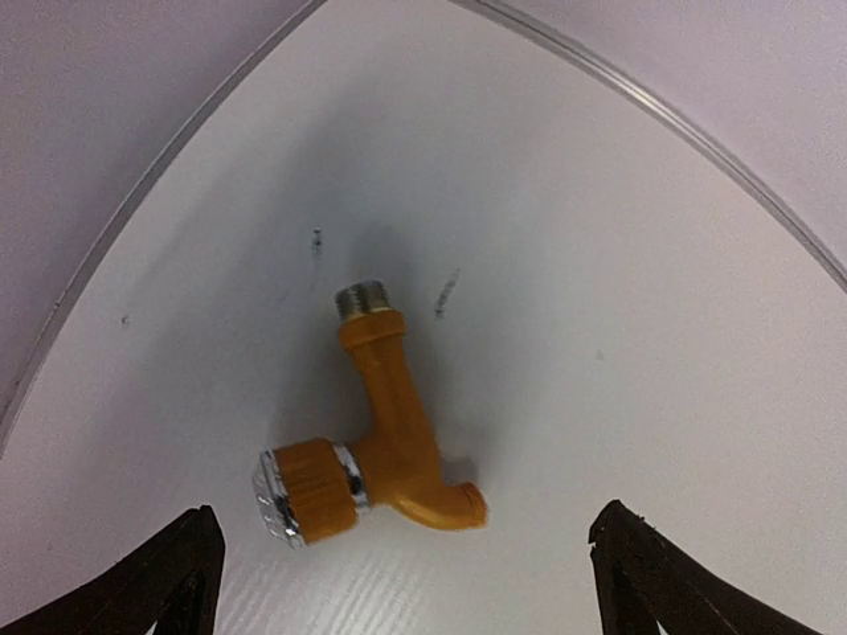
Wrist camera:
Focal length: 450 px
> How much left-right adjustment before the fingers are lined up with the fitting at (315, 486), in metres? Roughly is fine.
0.03 metres to the left, more or less.
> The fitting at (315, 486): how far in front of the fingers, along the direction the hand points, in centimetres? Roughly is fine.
4 centimetres.
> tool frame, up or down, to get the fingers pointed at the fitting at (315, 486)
Go down.
